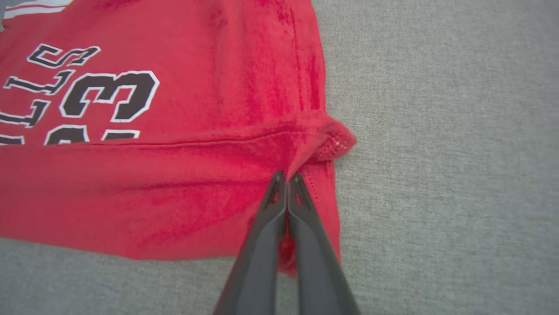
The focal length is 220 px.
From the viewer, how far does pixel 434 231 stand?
103mm

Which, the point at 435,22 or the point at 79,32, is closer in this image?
the point at 435,22

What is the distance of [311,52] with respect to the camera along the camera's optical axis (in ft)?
0.478

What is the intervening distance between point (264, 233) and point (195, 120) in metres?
0.099

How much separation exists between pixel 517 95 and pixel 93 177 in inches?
10.48

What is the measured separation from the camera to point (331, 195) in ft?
0.366

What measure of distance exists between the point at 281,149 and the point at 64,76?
21.1 cm

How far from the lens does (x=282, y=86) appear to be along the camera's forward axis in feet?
0.458

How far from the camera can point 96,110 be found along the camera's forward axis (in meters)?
0.156

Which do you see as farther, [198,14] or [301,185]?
[198,14]

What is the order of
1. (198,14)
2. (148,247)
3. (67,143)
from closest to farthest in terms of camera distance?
1. (148,247)
2. (67,143)
3. (198,14)

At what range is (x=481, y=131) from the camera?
0.119 metres

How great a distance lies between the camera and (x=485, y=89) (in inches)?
5.09

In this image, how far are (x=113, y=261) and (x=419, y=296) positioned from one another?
0.160 m

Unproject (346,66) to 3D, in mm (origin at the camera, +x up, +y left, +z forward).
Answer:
(62, -47, 147)

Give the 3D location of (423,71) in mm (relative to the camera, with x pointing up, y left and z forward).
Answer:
(56, -96, 139)

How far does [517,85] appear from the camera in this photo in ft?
0.422

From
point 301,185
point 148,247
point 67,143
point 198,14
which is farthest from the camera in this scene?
point 198,14

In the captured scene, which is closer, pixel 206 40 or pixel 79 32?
pixel 206 40

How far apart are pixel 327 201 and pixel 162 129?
0.113 m

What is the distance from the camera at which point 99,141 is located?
0.460 ft

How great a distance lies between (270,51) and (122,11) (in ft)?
0.570

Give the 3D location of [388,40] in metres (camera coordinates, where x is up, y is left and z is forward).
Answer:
(0.085, -0.080, 0.154)
